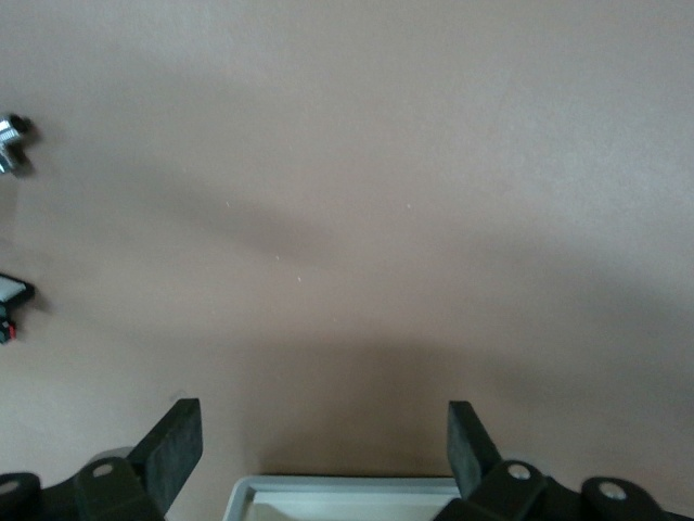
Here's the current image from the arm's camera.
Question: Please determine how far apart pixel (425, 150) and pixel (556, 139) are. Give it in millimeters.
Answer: 98 mm

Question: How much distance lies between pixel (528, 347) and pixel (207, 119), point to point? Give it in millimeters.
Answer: 328 mm

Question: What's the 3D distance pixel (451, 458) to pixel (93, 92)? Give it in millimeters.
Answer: 351 mm

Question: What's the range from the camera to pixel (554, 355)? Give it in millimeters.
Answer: 372 mm

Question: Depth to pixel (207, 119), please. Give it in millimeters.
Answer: 321 mm

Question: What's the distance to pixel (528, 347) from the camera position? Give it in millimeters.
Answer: 370 mm

